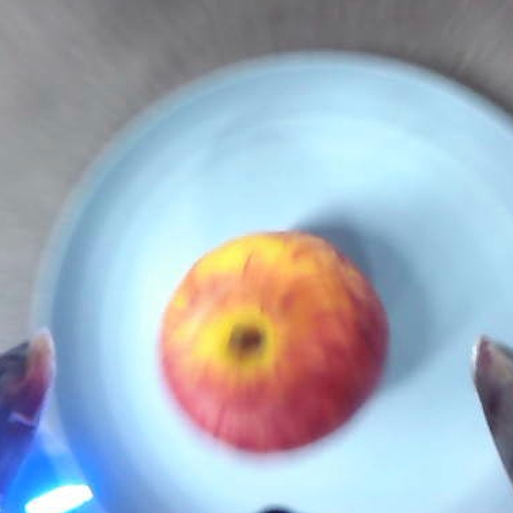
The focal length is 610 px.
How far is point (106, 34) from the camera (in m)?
0.257
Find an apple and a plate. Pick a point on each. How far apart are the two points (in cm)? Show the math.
Apple: at (276, 331), depth ~ 16.8 cm
Plate: at (369, 154), depth ~ 22.5 cm
Difference in the image plane ~ 6.7 cm
Depth difference = 22.5 - 16.8 = 5.7 cm
Total distance = sqrt(difference in the image plane**2 + depth difference**2) = sqrt(6.7**2 + 5.7**2) = 8.8 cm
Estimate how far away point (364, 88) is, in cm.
21.5
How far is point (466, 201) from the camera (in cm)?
21.7
